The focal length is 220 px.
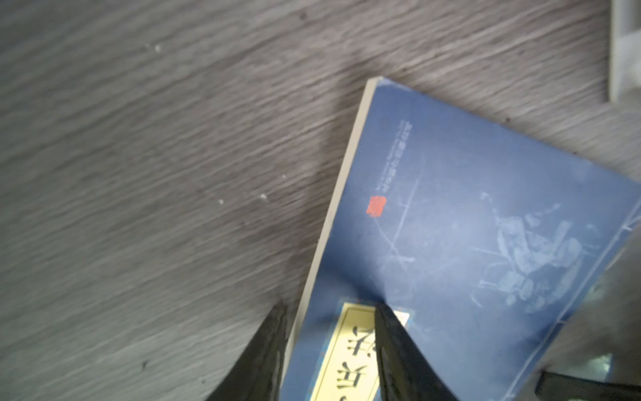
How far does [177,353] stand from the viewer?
99 millimetres

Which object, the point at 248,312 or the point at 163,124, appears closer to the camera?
the point at 163,124

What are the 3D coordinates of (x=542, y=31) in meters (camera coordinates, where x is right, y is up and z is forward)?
(0.073, 0.051, 0.076)

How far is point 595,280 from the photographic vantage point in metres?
0.10

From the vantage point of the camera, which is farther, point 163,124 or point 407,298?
point 407,298

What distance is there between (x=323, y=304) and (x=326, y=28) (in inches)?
3.58

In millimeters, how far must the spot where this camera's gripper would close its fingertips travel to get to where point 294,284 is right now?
19

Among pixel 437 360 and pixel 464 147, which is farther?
pixel 437 360

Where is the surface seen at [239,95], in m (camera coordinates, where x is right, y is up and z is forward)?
(-0.029, 0.029, 0.072)

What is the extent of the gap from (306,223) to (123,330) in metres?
0.09

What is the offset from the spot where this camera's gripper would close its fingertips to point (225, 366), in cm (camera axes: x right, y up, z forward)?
(-4.7, -2.5, 1.0)

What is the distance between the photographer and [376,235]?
82 mm

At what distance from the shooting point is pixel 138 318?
0.09 metres

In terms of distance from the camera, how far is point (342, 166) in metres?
0.08

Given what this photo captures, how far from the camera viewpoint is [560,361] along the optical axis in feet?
0.44

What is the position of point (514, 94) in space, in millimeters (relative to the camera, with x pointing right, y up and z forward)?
(68, 33, 82)

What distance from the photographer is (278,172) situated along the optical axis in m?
0.08

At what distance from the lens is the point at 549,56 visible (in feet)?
0.26

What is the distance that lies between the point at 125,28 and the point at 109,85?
1.6cm

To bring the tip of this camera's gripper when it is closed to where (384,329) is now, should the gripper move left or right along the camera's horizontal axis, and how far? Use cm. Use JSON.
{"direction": "right", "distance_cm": 2.1}

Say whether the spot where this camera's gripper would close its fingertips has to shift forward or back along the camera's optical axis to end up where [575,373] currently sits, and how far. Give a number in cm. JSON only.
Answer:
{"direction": "forward", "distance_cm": 4.5}

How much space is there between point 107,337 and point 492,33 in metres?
0.18

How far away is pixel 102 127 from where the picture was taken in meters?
0.07

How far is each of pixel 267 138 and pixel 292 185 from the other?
0.02 m

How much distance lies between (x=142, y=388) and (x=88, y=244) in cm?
7.0
